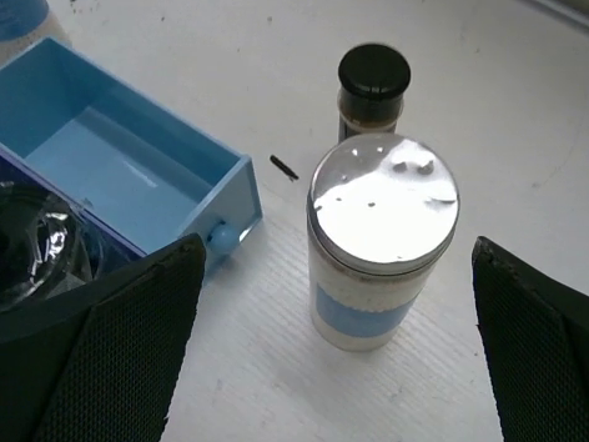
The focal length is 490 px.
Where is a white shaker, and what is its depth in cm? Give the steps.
Pixel: (383, 199)
Opposite edges: (308, 242), (449, 242)
Size in the image = 449 − 308 = 141 px
Actual size ≈ 5.5 cm
Depth = focal length × actual size ÷ size in the image = 490 × 5.5 ÷ 141 = 19.1 cm
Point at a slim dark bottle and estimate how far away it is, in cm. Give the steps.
Pixel: (374, 74)
Opposite edges: (340, 93), (403, 93)
Size in the image = 403 − 340 = 63 px
Actual size ≈ 3.6 cm
Depth = focal length × actual size ÷ size in the image = 490 × 3.6 ÷ 63 = 28.0 cm
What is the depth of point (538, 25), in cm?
45.0
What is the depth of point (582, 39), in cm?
44.5
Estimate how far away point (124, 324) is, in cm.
9.8
